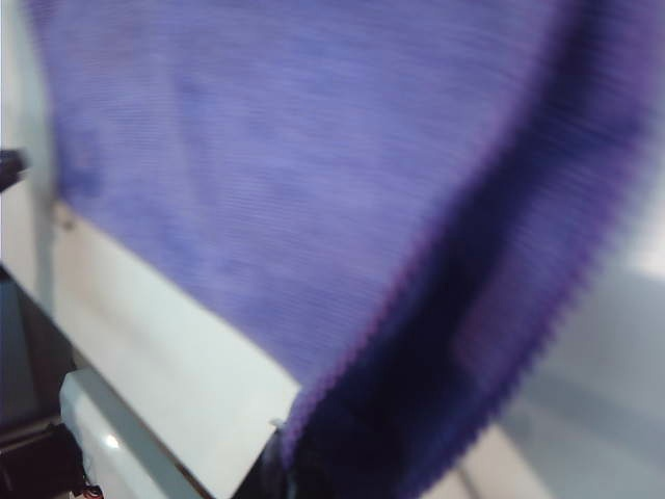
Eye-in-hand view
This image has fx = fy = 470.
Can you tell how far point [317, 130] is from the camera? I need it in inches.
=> roughly 6.0 in
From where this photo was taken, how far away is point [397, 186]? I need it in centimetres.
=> roughly 14.5 cm
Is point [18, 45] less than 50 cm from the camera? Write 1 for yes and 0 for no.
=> 1
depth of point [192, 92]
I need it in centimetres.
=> roughly 19.0 cm
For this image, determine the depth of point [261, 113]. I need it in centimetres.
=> roughly 16.5 cm
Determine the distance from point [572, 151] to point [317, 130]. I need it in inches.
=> roughly 3.0 in
